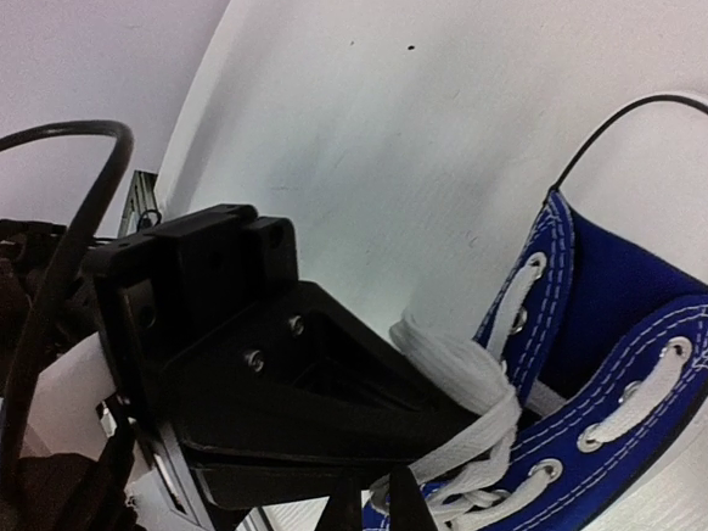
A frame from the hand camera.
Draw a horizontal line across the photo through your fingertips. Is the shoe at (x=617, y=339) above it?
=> Yes
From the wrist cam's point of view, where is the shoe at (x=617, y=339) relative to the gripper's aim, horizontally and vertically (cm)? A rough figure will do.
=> Right by 6 centimetres, up by 3 centimetres
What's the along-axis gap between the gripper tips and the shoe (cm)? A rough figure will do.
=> About 2 centimetres
